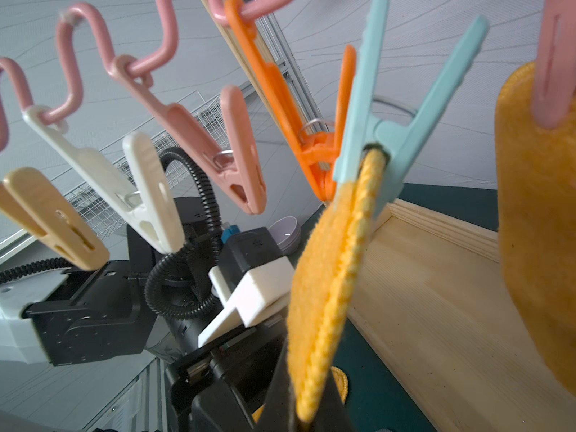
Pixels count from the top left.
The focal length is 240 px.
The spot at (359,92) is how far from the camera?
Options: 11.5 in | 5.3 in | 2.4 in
2.4 in
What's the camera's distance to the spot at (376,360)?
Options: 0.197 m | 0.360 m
0.360 m
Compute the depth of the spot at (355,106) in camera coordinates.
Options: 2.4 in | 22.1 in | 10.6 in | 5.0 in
2.4 in
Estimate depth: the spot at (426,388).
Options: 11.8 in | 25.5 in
11.8 in
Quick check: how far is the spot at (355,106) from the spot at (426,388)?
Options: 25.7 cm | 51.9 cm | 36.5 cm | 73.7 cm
36.5 cm
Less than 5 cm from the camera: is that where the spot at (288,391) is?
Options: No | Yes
No
